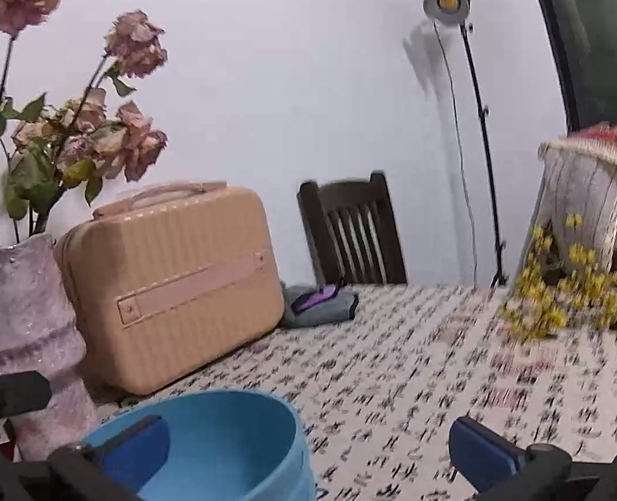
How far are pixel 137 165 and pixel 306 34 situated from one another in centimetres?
95.1

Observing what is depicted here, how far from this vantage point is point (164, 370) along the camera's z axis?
1.769 feet

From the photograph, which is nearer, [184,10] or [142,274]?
[142,274]

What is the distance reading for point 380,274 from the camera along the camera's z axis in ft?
4.302

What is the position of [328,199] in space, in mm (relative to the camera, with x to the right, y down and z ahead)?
(52, -133, 1121)

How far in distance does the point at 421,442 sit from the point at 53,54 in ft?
2.592

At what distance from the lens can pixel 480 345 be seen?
527 mm

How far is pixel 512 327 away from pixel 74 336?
1.793ft

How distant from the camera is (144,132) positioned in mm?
399

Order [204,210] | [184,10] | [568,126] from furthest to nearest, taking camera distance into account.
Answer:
[568,126], [184,10], [204,210]

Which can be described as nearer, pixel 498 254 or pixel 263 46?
pixel 263 46

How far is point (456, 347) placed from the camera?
535mm

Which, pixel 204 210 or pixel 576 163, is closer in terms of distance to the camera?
pixel 204 210

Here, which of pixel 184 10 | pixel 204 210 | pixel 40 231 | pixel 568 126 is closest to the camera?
pixel 40 231

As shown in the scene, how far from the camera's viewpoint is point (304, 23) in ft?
3.835

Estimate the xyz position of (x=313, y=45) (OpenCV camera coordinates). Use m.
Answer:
(0.013, -0.622, 1.197)

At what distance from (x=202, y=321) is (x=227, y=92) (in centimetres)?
56.7

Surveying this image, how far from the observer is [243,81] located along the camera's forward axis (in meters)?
0.962

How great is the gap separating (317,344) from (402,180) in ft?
3.632

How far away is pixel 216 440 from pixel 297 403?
0.637 feet

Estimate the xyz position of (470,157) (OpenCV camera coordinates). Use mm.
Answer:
(722, -438, 1824)

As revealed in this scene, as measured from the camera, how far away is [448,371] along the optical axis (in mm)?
473

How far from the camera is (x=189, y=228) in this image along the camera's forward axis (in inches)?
22.97
